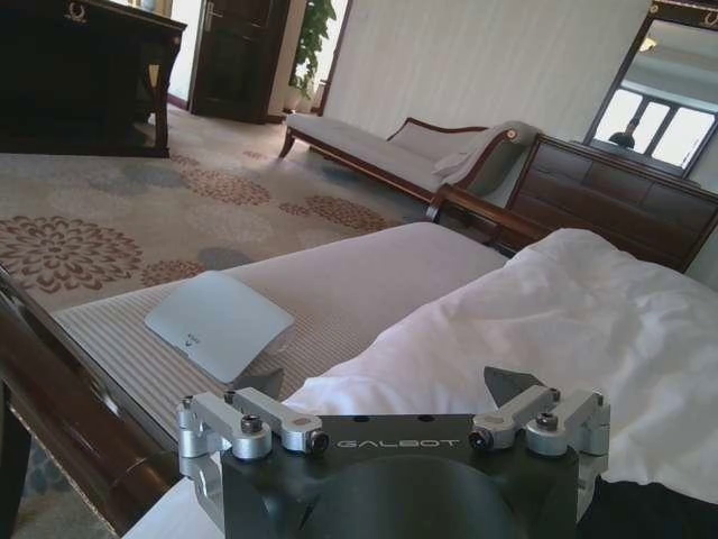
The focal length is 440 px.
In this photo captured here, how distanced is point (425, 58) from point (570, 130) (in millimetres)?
1314

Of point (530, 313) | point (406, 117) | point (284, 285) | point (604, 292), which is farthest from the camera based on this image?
point (406, 117)

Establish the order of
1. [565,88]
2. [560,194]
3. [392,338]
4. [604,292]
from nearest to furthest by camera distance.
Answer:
[392,338] < [604,292] < [560,194] < [565,88]

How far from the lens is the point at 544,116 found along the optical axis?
10.774 feet

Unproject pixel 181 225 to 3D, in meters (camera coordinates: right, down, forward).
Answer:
(-0.831, -0.233, 2.036)

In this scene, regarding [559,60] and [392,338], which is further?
[559,60]

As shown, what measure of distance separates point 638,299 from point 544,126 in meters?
2.64

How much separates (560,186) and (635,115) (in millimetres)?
752

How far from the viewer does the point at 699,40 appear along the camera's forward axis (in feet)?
8.95

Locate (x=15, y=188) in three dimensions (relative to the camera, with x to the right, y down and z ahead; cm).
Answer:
(-145.3, -36.8, 184.2)

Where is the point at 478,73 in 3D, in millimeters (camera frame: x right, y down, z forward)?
(919, -1589, 3466)

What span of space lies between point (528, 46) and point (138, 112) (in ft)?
9.27

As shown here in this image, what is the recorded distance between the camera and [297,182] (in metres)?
3.23

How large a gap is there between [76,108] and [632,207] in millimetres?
3364

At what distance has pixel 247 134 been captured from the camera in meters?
4.11

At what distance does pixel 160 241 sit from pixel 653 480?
1827mm

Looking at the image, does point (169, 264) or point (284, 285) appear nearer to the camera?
point (284, 285)

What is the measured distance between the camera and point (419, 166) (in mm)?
3225

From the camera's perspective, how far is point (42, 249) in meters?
1.52

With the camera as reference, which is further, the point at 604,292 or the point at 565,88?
the point at 565,88

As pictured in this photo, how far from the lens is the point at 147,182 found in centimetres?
234.8

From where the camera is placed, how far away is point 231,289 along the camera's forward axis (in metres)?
0.72

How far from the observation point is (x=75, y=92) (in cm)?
249.8
